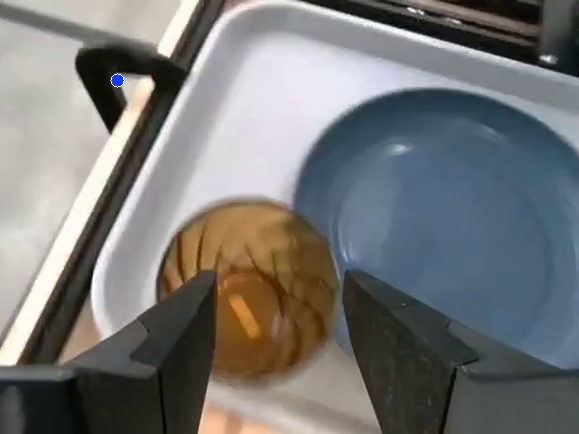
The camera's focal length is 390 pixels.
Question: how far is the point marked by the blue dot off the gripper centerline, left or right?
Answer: Left 13.0 cm

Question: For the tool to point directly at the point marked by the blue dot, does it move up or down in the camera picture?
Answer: Up

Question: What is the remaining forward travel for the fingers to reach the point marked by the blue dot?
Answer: 27.6 cm

